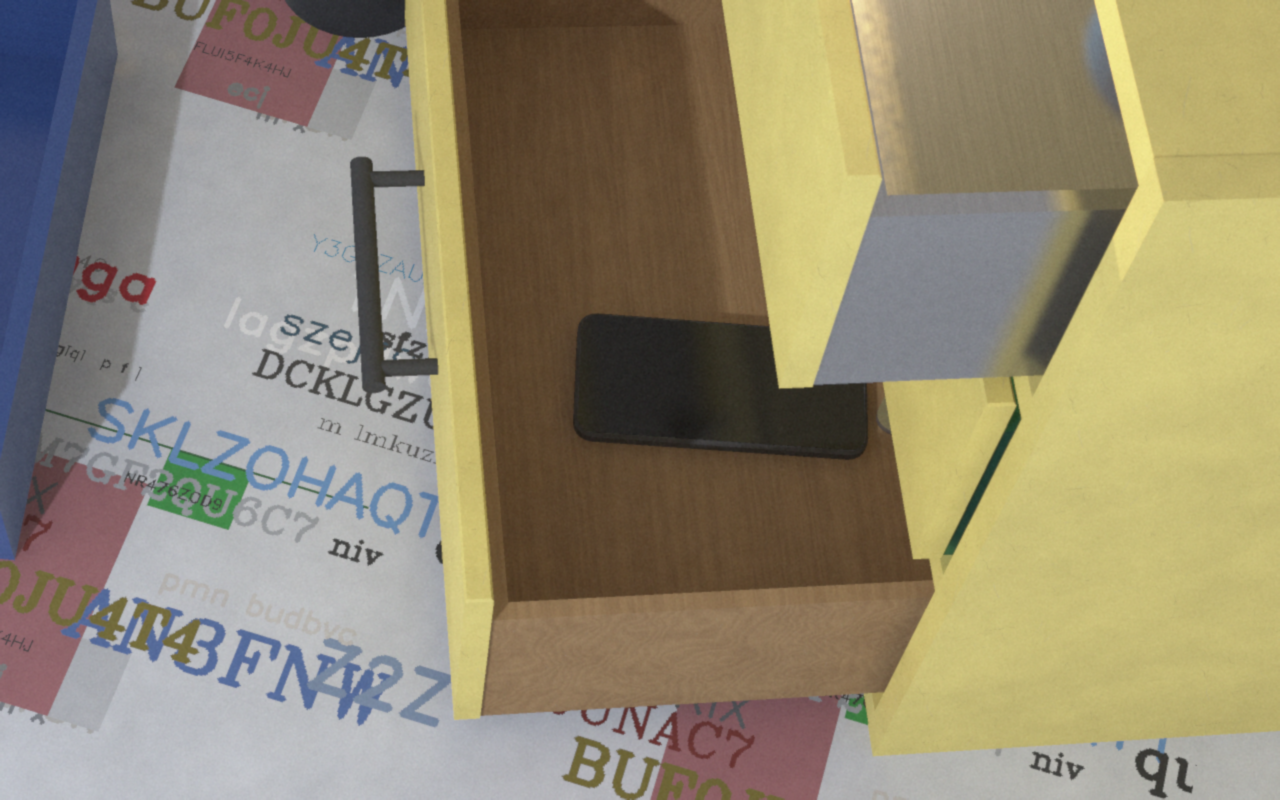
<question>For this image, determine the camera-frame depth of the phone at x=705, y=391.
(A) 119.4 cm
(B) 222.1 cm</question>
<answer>A</answer>
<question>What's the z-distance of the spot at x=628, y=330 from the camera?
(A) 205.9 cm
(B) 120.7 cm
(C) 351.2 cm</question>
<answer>B</answer>
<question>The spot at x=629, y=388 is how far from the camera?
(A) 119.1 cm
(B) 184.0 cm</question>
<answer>A</answer>
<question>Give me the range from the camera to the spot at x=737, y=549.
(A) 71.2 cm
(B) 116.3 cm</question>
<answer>B</answer>
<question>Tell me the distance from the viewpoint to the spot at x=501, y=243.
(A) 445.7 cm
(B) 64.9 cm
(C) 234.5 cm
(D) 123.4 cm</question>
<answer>D</answer>
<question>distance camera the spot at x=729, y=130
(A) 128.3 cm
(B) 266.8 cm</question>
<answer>A</answer>
